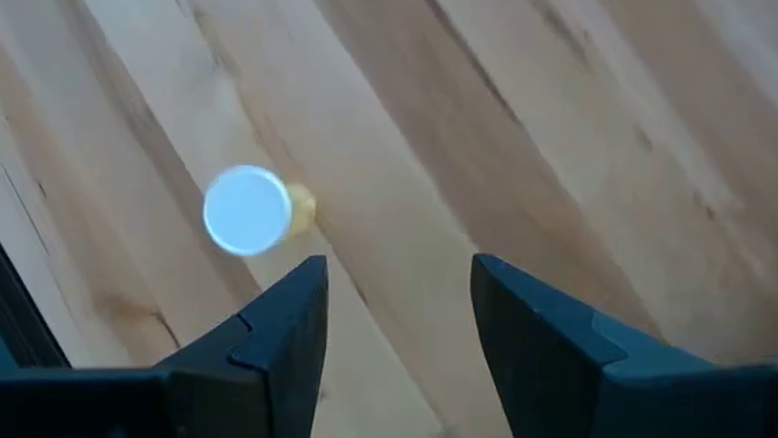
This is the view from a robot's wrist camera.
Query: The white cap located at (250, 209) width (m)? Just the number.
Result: 0.028
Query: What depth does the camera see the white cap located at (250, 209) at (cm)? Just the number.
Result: 14.2
